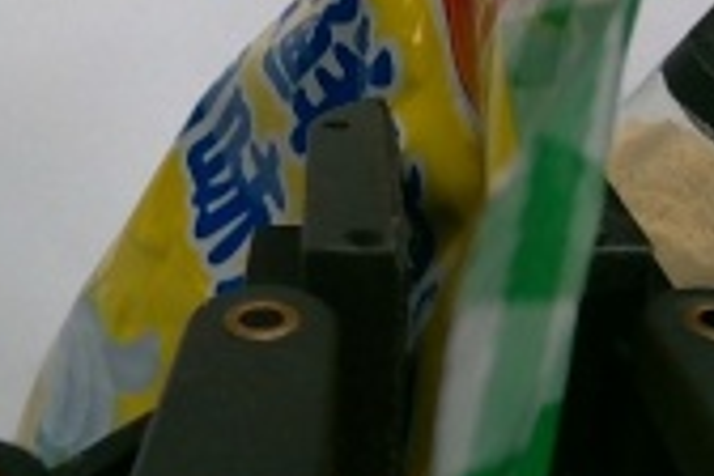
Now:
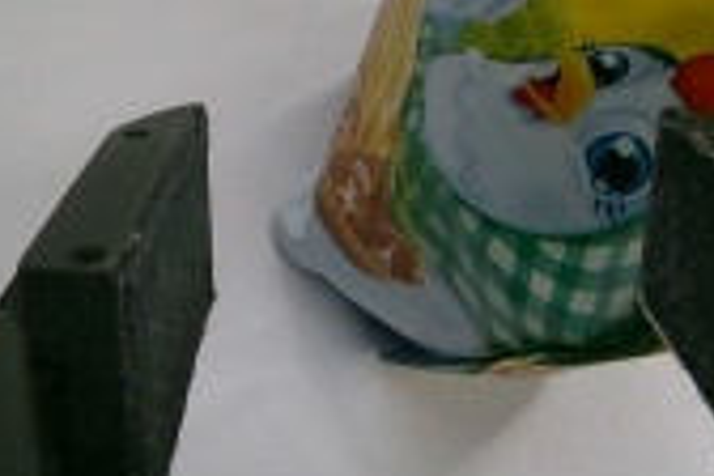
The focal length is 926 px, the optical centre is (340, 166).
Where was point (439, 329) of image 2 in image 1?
out of view
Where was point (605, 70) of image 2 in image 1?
out of view
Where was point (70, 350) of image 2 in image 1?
on the gripper
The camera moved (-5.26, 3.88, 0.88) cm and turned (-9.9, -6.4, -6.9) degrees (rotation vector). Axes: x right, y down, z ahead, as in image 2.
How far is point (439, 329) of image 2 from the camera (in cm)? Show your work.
Same point in image 1: out of view, so can't triangulate
Depth by eye ~ 16.5 cm
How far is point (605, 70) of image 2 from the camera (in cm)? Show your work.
Same point in image 1: out of view, so can't triangulate
Depth by eye ~ 13.3 cm
